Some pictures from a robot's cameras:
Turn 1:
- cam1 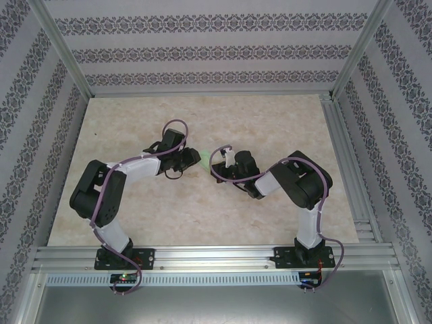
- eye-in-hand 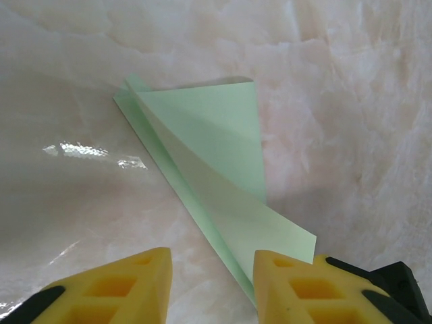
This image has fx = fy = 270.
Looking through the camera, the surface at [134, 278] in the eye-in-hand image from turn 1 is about 69 millimetres away.
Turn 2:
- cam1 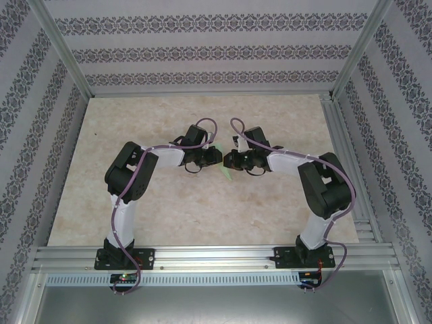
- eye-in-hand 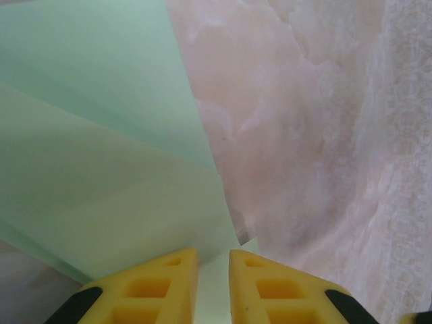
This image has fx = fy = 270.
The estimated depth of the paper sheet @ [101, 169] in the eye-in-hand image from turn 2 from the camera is 73 millimetres.
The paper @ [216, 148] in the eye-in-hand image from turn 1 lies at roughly 143 millimetres from the camera.
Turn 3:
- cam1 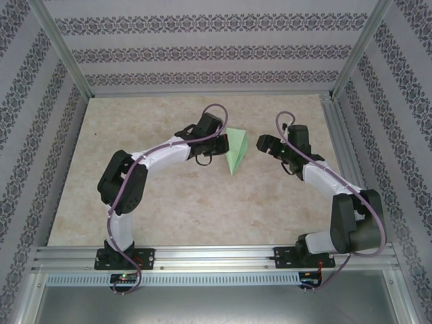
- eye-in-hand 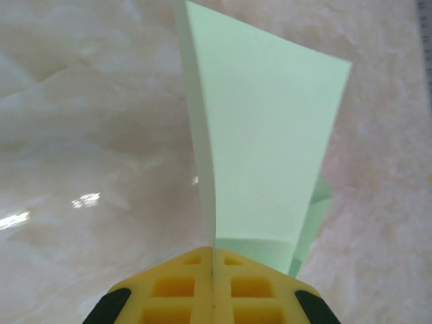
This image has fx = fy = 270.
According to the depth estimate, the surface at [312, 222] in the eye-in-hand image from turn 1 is 210 millimetres from the camera.
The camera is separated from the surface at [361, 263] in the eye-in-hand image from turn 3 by 295 millimetres.
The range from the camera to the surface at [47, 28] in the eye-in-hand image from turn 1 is 93 millimetres.
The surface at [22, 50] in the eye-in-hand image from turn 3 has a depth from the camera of 147 millimetres.
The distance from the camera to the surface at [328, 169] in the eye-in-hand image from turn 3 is 273 millimetres.
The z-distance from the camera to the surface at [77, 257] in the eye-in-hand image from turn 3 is 156 millimetres.
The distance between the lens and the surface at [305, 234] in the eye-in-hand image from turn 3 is 251 millimetres.
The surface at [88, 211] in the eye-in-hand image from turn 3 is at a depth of 160 millimetres.
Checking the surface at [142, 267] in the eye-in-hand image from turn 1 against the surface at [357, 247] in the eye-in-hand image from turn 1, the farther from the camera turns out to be the surface at [357, 247] in the eye-in-hand image from turn 1.
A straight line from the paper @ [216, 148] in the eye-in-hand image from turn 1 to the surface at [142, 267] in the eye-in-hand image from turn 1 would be 81 millimetres long.
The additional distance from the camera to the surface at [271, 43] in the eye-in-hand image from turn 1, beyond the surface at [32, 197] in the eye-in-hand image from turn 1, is 60 millimetres.
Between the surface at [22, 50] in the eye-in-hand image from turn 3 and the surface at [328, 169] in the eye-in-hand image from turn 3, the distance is 268 millimetres.
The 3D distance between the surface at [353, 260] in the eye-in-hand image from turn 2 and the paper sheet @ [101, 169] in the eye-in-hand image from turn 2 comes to 204 millimetres.
